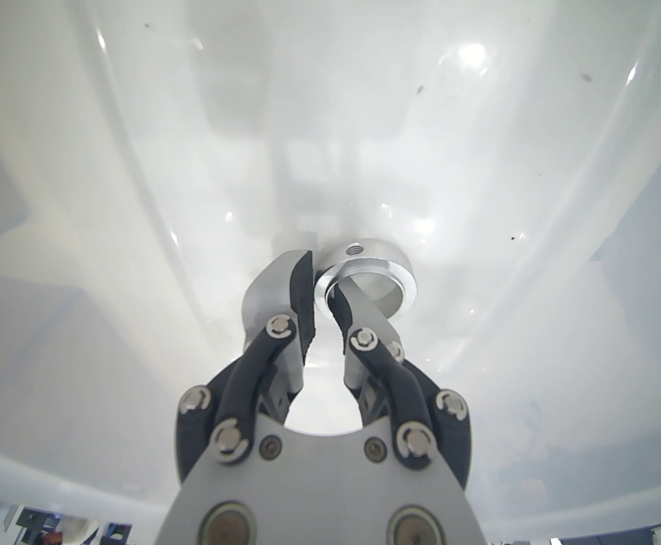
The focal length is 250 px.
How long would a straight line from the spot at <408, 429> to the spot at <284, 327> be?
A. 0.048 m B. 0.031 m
A

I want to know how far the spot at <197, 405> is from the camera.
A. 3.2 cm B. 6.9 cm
B

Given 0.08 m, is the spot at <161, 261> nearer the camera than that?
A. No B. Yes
A

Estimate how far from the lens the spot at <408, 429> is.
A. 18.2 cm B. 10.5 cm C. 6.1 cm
C

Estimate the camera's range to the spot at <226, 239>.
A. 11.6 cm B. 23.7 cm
A

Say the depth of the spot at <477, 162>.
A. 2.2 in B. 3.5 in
B

